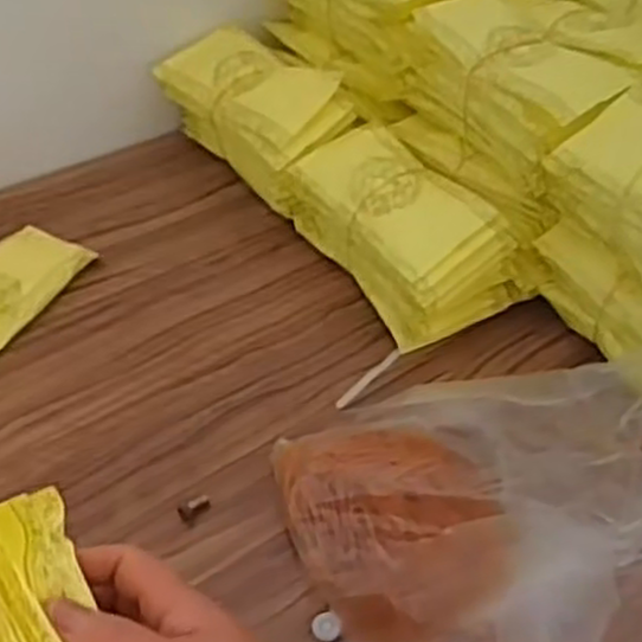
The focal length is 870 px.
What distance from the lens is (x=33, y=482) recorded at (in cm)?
60.3

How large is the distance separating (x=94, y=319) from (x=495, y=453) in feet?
1.093

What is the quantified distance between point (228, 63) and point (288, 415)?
340 mm

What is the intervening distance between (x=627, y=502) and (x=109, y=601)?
283 mm

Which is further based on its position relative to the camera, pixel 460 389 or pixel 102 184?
pixel 102 184

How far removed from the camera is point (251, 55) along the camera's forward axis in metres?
0.808

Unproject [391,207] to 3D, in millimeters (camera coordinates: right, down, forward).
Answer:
(56, -83, 669)

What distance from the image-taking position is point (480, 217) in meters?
0.646

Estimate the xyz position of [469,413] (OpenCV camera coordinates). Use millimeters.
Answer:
(99, 62, 569)

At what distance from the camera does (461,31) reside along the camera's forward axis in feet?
2.236

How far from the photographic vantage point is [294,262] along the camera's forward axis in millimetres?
749

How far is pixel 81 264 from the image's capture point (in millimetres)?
750

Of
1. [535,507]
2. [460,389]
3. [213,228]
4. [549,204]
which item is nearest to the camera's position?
[535,507]

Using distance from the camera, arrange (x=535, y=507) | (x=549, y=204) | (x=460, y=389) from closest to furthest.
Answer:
1. (x=535, y=507)
2. (x=460, y=389)
3. (x=549, y=204)

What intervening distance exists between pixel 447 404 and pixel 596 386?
0.100 metres

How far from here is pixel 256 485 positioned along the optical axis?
58.6 cm

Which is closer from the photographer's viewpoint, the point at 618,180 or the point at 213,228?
the point at 618,180

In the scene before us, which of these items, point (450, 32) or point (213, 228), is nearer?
point (450, 32)

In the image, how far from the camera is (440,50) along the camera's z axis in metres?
0.693

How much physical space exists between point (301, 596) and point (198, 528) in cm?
8.5

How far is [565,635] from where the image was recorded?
0.412 m

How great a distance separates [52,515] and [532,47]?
1.591 ft

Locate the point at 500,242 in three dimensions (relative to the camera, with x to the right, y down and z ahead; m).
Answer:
(0.134, -0.058, 0.642)
